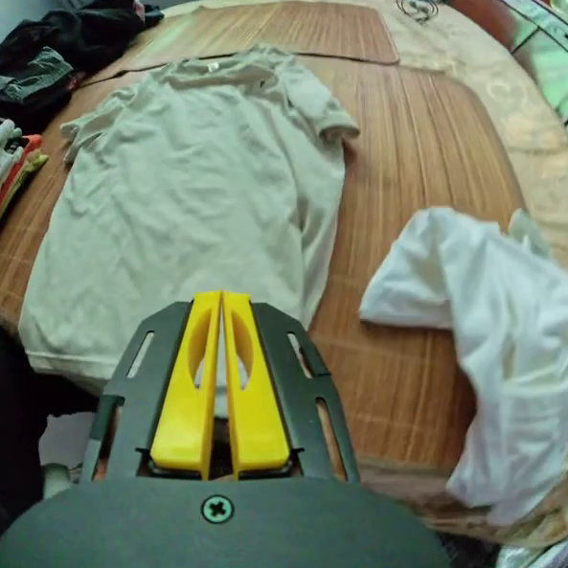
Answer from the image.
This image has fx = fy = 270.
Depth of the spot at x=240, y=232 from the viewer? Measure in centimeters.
31.6cm.

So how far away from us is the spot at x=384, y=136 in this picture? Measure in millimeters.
384mm.

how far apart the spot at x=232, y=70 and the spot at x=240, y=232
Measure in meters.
0.407m.

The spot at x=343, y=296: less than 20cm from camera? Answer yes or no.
No.

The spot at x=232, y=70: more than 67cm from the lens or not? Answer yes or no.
No.

